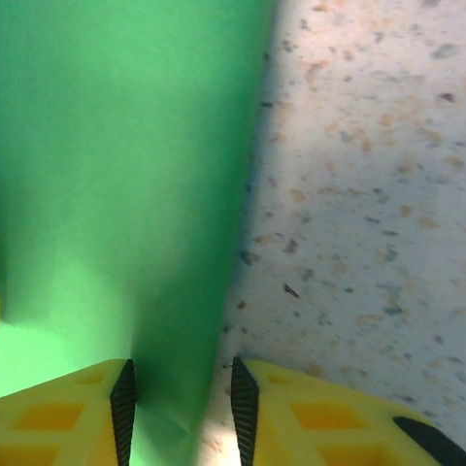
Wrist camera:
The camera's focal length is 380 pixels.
[request] Distance, please: fingertips to the green sheet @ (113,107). In inches, please.
[reply] 2.8
